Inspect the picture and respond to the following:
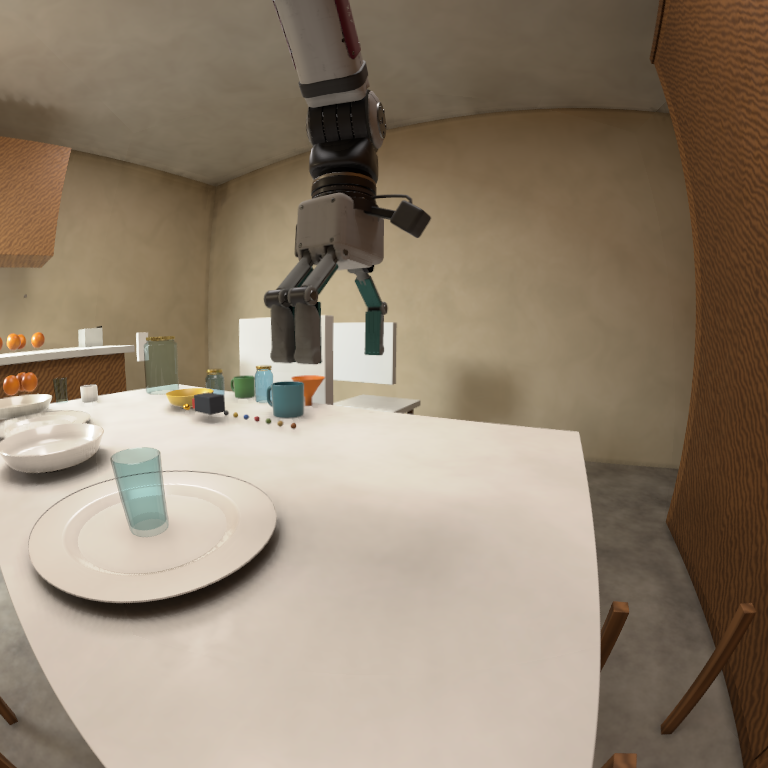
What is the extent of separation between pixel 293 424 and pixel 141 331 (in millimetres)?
3812

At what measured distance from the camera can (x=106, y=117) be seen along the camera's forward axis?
2025mm

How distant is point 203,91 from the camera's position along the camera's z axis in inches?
82.38

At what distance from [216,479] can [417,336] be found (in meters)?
2.805

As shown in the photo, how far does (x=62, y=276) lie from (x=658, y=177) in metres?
5.435

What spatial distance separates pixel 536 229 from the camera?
8.556 feet

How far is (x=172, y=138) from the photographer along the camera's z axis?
8.954 ft

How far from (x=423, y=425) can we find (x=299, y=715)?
2.488 feet

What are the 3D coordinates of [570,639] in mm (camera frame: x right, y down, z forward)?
(144, 197, 213)

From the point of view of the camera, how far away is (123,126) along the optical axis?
2.260m

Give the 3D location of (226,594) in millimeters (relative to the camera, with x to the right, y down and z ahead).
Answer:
(-139, 186, 270)

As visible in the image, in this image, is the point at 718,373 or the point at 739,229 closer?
the point at 739,229

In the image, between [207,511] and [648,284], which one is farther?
[648,284]

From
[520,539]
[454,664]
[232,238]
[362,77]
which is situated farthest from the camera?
[232,238]

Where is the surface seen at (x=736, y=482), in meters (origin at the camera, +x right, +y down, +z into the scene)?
(1.255, 0.351, 0.862)

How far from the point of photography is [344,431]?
32.74 inches

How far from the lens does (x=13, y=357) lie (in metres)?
1.501

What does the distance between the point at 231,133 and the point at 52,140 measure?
6.366 feet

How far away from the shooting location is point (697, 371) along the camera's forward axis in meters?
1.384

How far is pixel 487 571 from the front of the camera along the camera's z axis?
0.319 m

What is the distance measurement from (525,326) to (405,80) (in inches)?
86.75

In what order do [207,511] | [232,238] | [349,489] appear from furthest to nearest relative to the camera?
[232,238], [349,489], [207,511]

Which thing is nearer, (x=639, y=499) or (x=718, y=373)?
(x=718, y=373)
